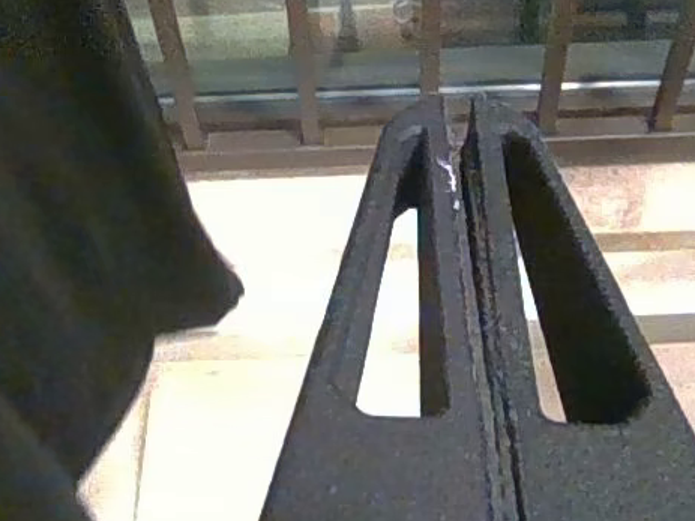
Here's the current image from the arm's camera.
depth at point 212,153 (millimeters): 1134
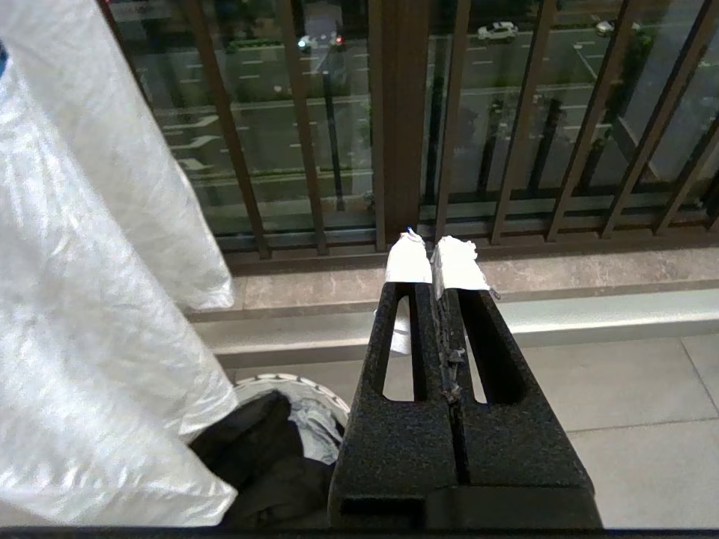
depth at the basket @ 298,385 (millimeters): 877
